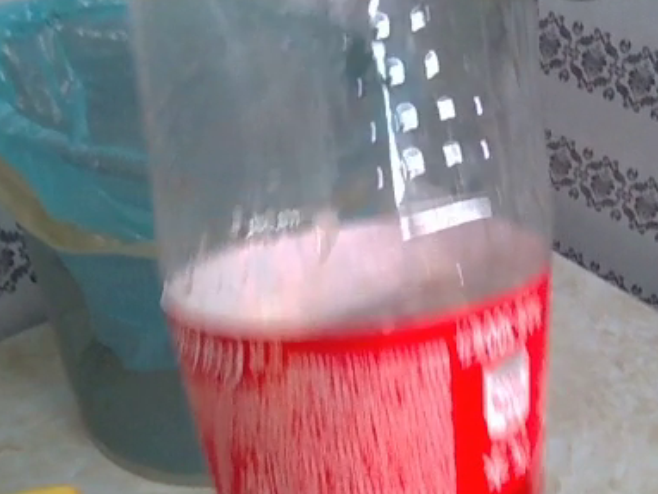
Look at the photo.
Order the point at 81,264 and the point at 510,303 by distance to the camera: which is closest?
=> point at 510,303
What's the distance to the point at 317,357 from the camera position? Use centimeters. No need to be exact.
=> 10
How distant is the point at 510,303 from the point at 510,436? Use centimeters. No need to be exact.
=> 2
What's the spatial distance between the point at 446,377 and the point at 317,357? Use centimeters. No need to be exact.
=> 2
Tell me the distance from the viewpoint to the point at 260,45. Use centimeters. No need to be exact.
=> 9
